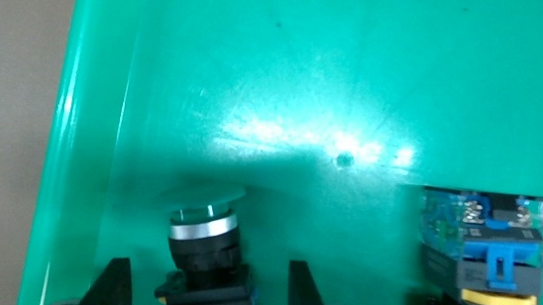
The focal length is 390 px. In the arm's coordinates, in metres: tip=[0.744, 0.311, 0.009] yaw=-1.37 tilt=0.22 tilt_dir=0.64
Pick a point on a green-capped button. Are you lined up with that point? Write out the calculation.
Green-capped button: at (204, 241)
Going straight down, the gripper lands at: (212, 278)
Offset right in the image ≈ 0.000 m
Offset up in the image ≈ 0.018 m
Image right, in the arm's axes = (cos(yaw), sin(yaw)) = (cos(-1.37), sin(-1.37)) = (0.199, -0.980)
Image up, in the arm's axes = (-sin(yaw), cos(yaw)) = (0.980, 0.199)
Move = offset right * image right + offset up * image up = 0.000 * (0.199, -0.980) + 0.018 * (0.980, 0.199) = (0.018, 0.004) m
New position = tip + move = (0.744, 0.311) + (0.018, 0.004) = (0.762, 0.315) m
Length of the move = sqrt(0.018^2 + 0.004^2) = 0.018 m
Lined up (within 0.02 m)? 0.018 < 0.02, so yes
